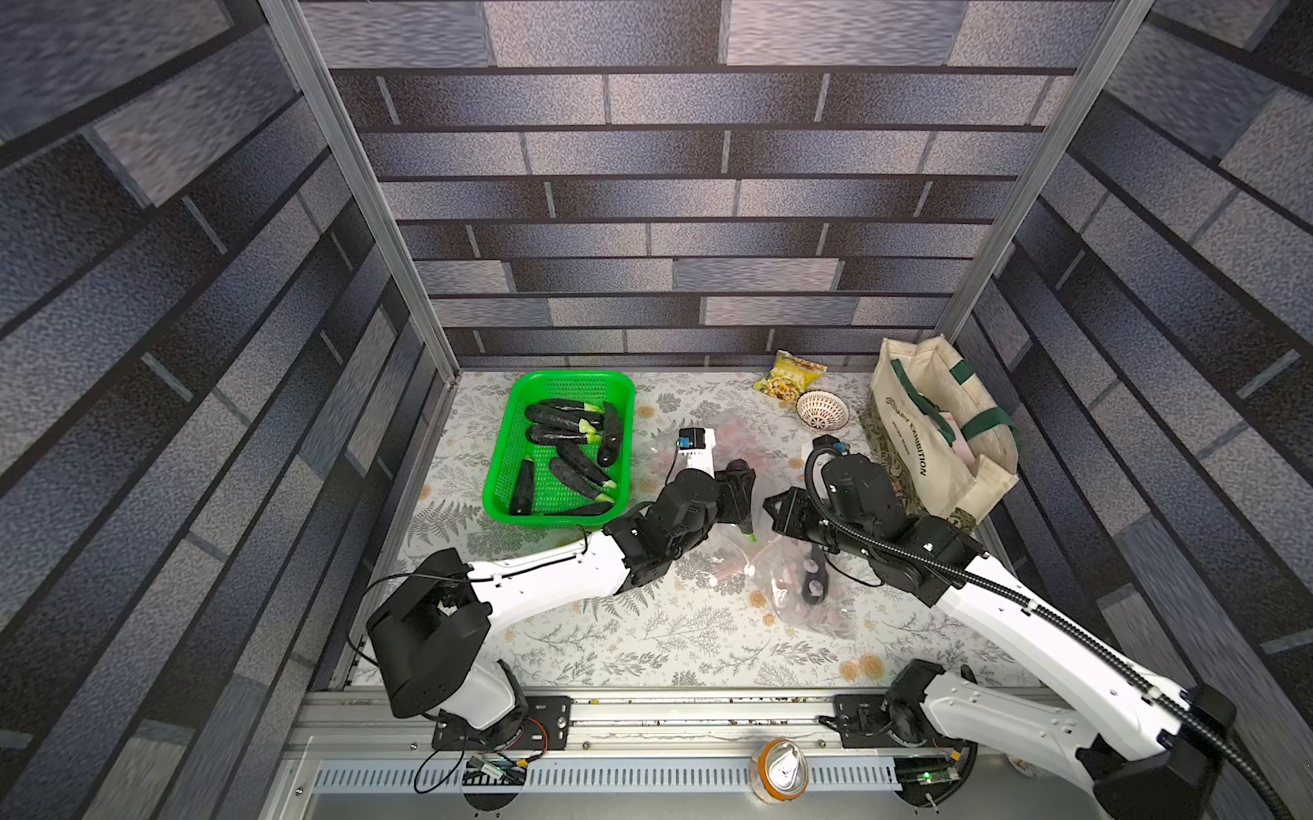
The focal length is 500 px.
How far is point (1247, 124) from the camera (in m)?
0.568
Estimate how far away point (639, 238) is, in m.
1.011
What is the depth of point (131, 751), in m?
0.521
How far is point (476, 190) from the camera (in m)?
0.926
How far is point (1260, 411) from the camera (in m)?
0.559
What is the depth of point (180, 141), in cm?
56.0
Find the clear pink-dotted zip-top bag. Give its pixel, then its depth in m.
(802, 582), 0.849 m
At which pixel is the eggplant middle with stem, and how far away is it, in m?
(816, 581), 0.842 m
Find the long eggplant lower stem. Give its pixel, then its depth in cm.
(538, 433), 105.8 cm
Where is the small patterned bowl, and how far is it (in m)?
(820, 408), 1.133 m
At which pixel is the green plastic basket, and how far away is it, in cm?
(564, 456), 103.3 cm
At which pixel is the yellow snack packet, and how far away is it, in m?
(790, 376), 1.164 m
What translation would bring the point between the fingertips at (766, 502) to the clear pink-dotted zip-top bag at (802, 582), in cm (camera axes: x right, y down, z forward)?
8.1, 15.3, 9.3
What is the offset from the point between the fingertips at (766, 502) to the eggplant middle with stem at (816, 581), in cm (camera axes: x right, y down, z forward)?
10.3, 14.9, 8.7
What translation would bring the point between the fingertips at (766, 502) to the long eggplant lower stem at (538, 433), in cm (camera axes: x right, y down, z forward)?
-42.3, -9.5, 30.2
